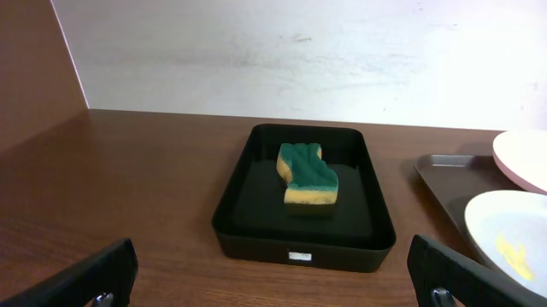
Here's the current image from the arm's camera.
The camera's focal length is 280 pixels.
<question>Scanning the gripper right-to-left across the camera view, does it line up with the sponge before or after crossing where it is now?
1: after
2: before</question>
<answer>2</answer>
<question>After a vertical cut through the gripper's center, which piece, left or right, should I keep to get rid of the sponge?
1: right
2: left</question>
<answer>2</answer>
